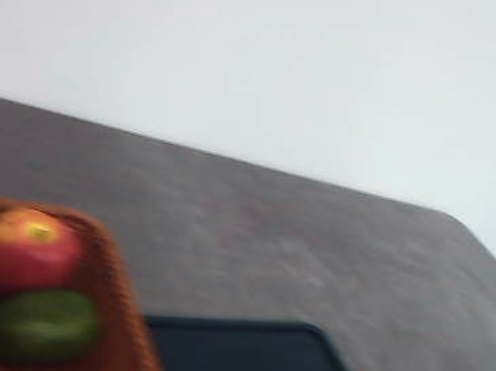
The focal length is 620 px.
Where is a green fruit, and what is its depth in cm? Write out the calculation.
Position in the image: (48, 325)
Edges: (35, 292), (40, 364)
Span in the image = √((40 - 35)² + (364 - 292)²) = 72 px
Real span ≈ 5.1 cm
Distance = focal length · real span / span in the image = 620 · 5.1 / 72 = 43.9 cm
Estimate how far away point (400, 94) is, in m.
0.995
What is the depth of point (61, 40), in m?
0.725
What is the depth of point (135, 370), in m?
0.445
